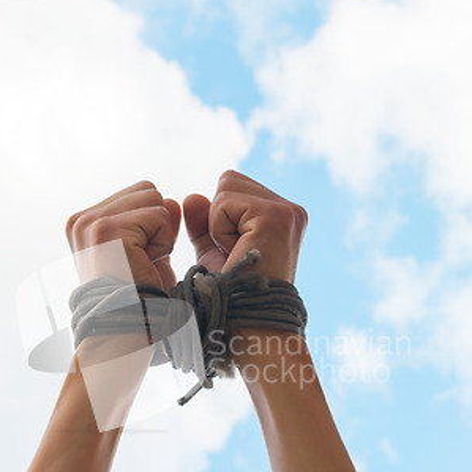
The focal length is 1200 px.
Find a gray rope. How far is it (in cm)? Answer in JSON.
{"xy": [177, 310], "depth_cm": 98.6}
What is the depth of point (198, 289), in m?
0.99
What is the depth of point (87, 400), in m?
0.90
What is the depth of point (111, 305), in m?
0.97
